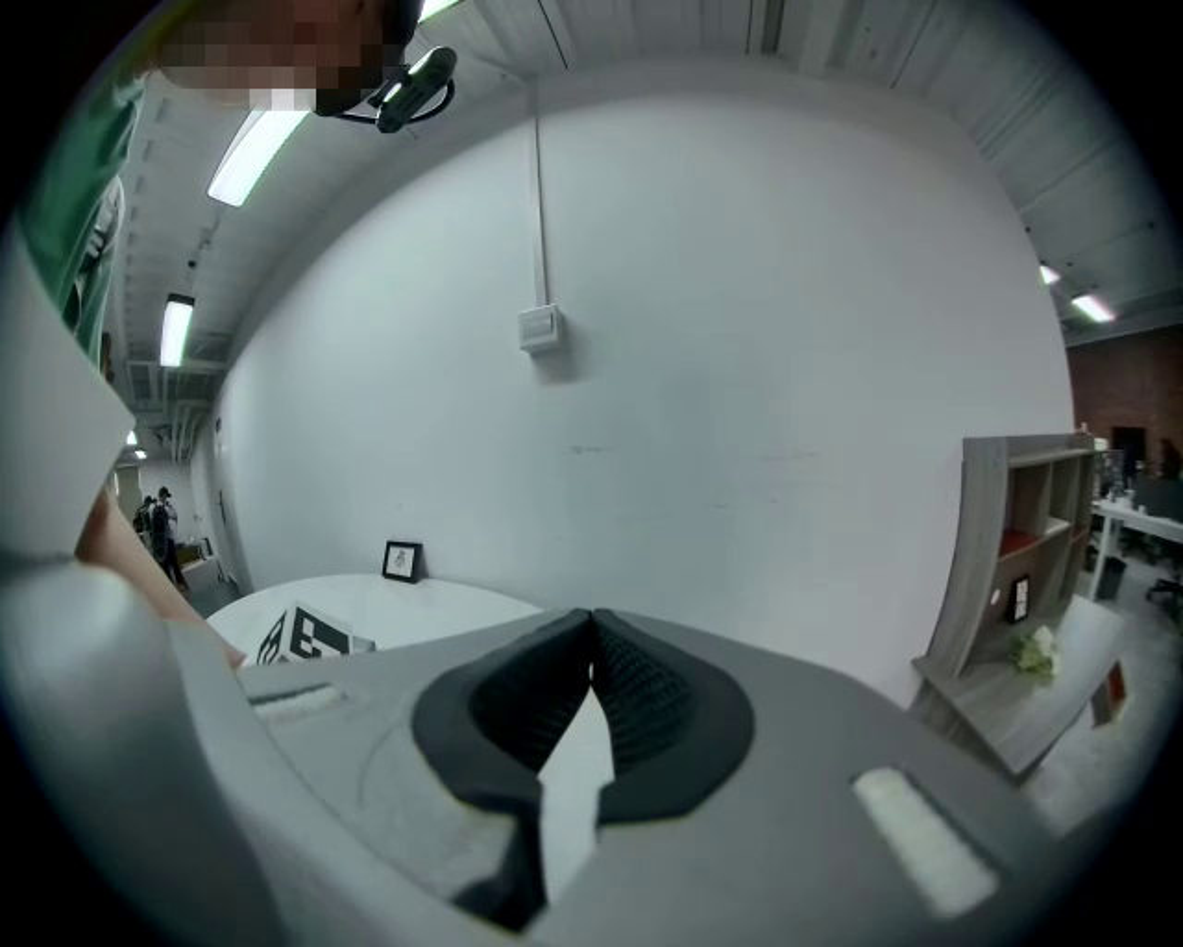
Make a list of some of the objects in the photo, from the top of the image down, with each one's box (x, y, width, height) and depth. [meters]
- white switch box: [518, 305, 46, 50]; 0.534 m
- small black picture frame: [383, 542, 40, 42]; 0.707 m
- white desk: [209, 575, 331, 89]; 0.547 m

